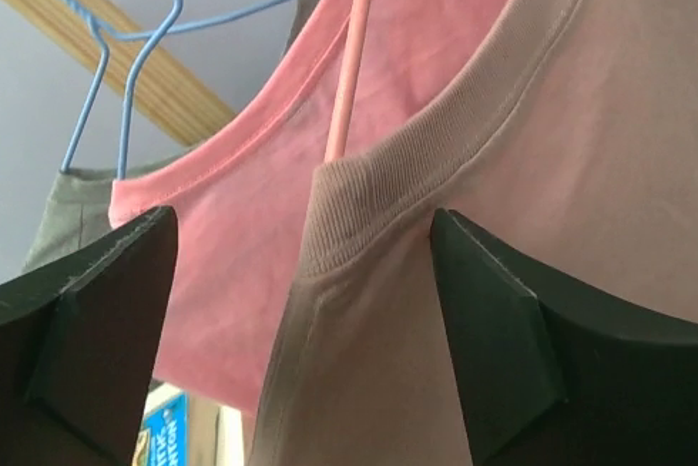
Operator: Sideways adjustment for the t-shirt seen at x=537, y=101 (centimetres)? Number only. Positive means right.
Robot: 6.7
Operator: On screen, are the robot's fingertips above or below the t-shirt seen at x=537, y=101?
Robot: below
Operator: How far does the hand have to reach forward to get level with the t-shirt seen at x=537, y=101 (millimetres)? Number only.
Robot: 31
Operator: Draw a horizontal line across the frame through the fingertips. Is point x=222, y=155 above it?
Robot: yes
